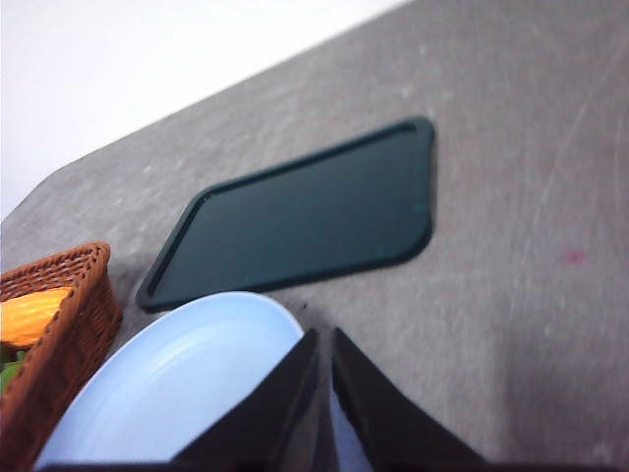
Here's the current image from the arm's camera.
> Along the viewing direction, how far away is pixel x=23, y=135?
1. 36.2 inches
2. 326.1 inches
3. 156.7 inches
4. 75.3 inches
1
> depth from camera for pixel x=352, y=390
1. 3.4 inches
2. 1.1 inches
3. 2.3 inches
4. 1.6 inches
1
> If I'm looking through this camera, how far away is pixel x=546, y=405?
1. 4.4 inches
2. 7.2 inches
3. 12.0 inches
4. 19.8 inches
2
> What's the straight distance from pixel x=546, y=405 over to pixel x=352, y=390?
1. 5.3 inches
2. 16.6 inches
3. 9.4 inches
1
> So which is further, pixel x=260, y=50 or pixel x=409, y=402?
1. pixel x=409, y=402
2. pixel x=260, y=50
2
